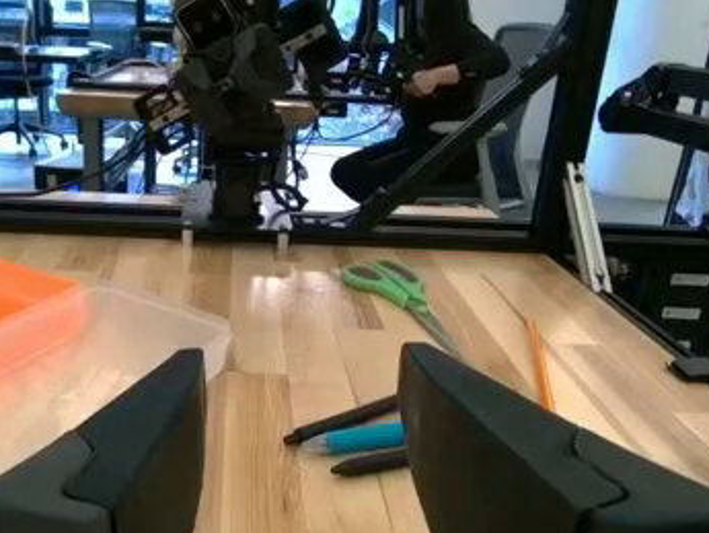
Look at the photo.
lens-to-point 510,153 distance: 224.4 cm
viewer distance to point 446,406: 8.9 cm
d_depth(point 488,328, point 280,470): 21.7 cm
point 105,175 / point 510,153 distance: 130.4 cm
point 288,309 distance to camera: 59.2 cm
